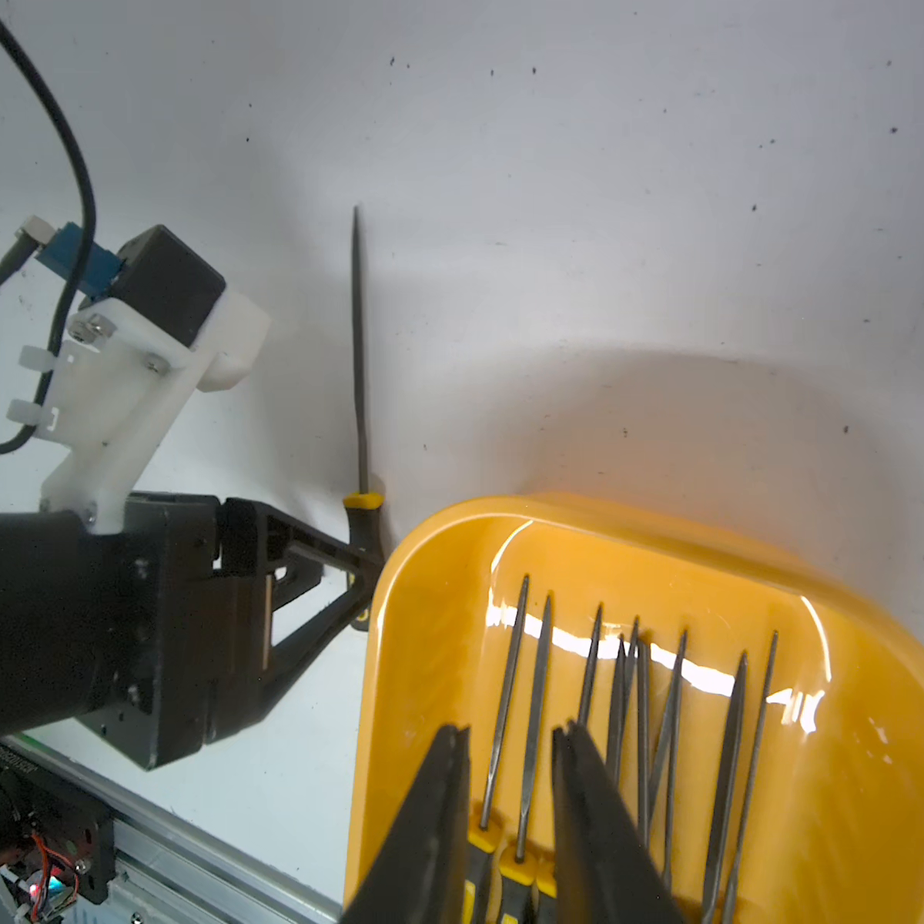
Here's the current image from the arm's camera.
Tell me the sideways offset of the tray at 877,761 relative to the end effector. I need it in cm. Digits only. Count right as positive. 11.1
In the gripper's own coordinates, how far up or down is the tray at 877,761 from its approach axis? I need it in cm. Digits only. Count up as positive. -5.5
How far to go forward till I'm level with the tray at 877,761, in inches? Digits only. 1.5
